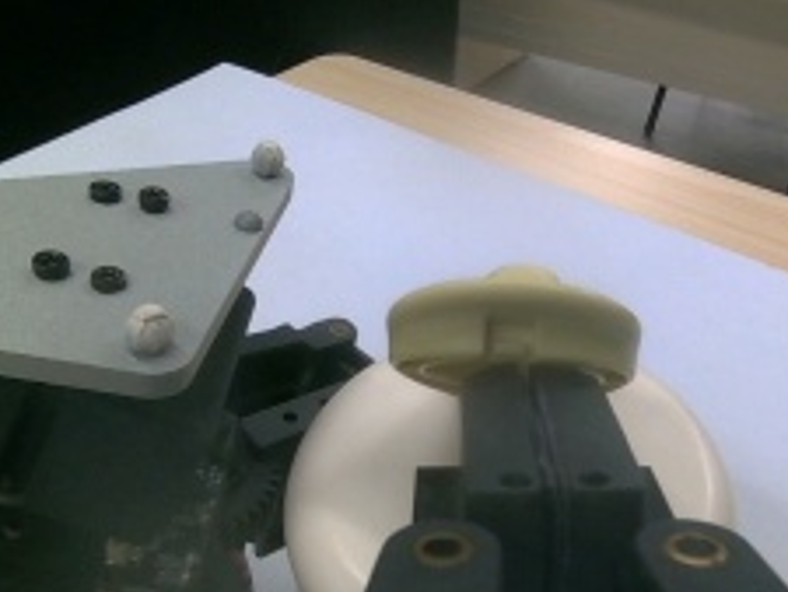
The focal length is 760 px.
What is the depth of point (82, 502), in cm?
11.0
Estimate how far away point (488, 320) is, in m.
0.10
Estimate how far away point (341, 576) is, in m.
0.10
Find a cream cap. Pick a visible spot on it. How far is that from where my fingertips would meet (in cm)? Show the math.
Where the fingertips would meet: at (517, 422), depth ≈ 11.2 cm
Cream cap: at (520, 324), depth ≈ 9.7 cm
Ahead = object depth - fingertip depth = 9.7 - 11.2 = -1.5 cm
Right of the fingertips ≈ -0.1 cm
Down from the fingertips ≈ -1.3 cm
Straight-line distance = sqrt(ahead^2 + right^2 + down^2) = sqrt((-1.5)^2 + (-0.1)^2 + (-1.3)^2) = 2.0 cm
